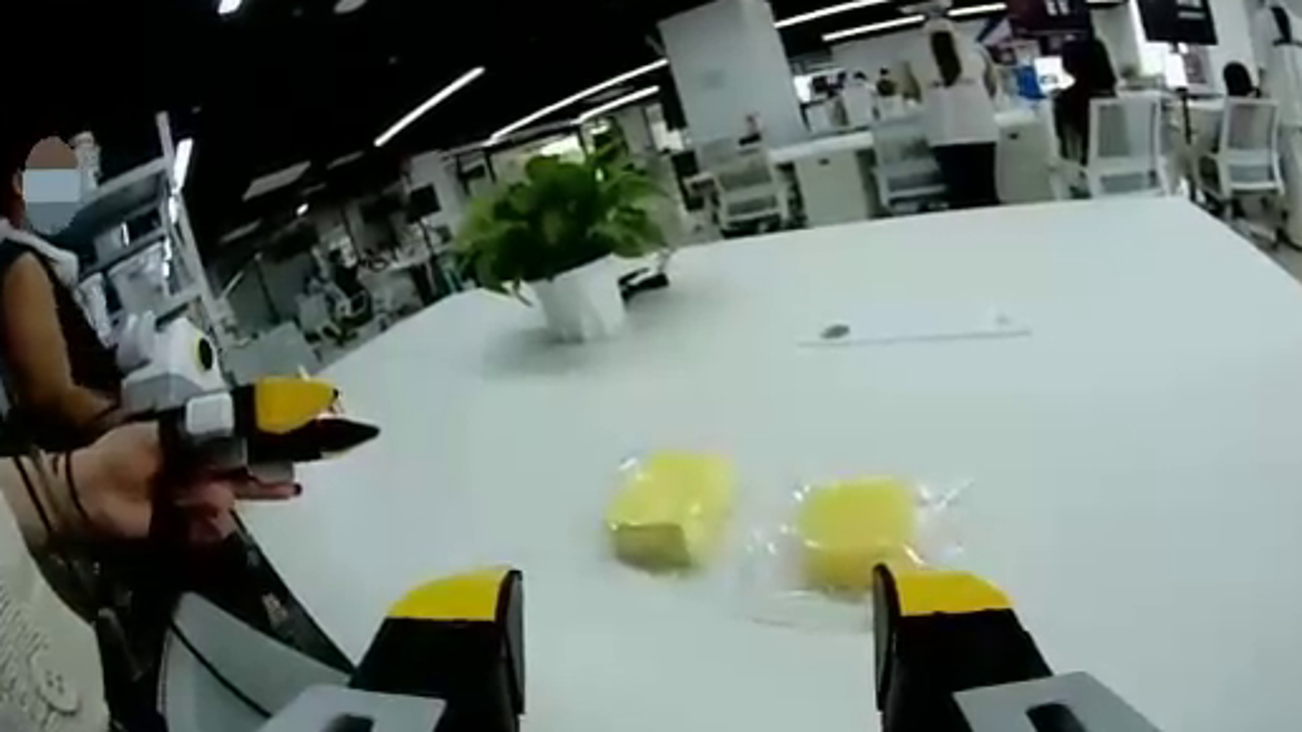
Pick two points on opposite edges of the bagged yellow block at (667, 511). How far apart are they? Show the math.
Actual size: about 9.1 cm
Opposite edges: (609, 511), (727, 511)
Size in pixels = 727 - 609 = 118 px
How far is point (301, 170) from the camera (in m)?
4.577
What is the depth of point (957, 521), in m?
0.324
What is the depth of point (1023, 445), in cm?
36.5
